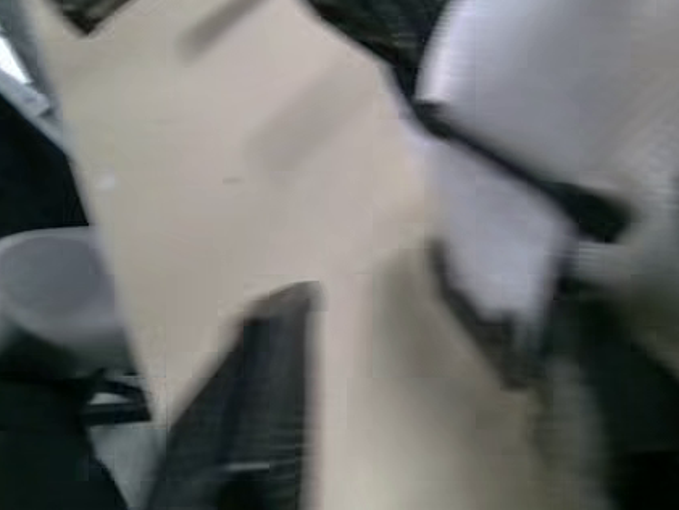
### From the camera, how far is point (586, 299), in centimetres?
8.1 cm

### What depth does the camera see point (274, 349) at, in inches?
3.1 in

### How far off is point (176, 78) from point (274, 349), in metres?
0.131 m

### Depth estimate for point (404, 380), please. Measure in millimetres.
127 mm

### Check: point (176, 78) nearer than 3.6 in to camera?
no

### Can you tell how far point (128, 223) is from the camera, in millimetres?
173 mm

